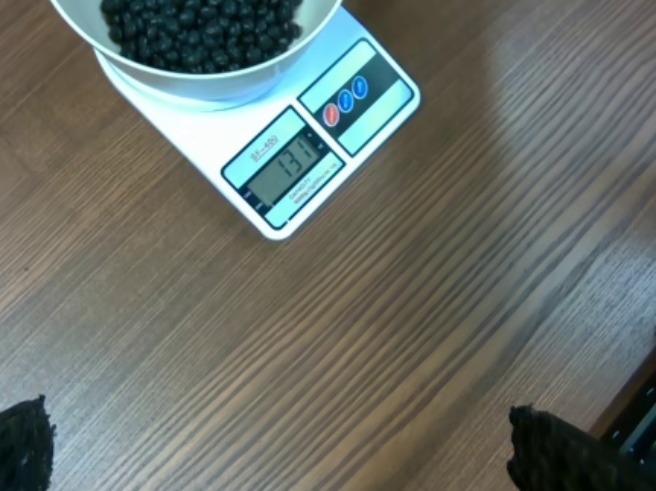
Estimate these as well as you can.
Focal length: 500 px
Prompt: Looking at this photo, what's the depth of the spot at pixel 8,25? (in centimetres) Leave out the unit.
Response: 32.9

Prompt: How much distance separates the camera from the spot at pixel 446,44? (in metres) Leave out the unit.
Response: 0.383

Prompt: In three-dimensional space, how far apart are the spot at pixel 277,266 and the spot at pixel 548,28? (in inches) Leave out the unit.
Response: 11.2

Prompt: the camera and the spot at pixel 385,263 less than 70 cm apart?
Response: Yep

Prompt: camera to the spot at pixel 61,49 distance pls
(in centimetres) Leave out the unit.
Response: 33.3

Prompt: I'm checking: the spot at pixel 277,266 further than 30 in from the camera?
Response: Nope

